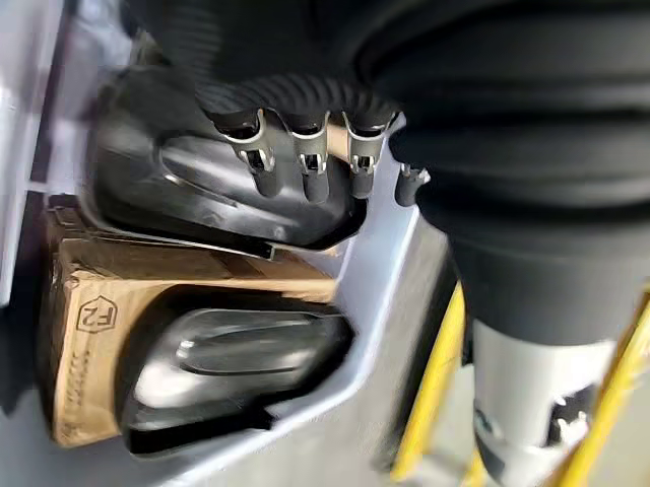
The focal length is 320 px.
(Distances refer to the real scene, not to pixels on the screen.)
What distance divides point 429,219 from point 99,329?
27.7 centimetres

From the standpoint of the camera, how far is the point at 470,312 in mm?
74

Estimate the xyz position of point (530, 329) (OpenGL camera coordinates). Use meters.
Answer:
(0.039, -0.013, -0.063)

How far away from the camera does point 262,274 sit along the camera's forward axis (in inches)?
13.24

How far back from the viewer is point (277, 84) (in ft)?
0.27

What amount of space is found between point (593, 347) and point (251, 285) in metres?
0.29

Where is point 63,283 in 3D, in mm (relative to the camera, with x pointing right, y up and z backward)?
(-198, -16, -235)

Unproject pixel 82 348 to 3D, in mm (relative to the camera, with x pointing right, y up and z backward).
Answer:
(-192, -67, -246)

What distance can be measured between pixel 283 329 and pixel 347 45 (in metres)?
0.31

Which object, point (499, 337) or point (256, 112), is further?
point (256, 112)

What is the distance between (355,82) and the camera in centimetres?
7.6

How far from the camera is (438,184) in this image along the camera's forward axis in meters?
0.07

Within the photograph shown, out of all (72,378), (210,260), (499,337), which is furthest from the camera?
(210,260)

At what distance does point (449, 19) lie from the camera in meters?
0.05

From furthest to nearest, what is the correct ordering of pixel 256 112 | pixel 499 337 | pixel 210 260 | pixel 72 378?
pixel 210 260, pixel 72 378, pixel 256 112, pixel 499 337

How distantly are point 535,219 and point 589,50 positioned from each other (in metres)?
0.02

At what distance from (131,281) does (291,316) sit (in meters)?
0.15

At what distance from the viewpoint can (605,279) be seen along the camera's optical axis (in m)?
0.05

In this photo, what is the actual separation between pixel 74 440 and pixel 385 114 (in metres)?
0.34

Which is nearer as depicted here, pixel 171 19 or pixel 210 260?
pixel 171 19

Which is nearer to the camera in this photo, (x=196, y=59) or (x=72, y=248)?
(x=196, y=59)

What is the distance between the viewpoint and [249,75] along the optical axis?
81 mm

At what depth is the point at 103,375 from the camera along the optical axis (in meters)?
0.26
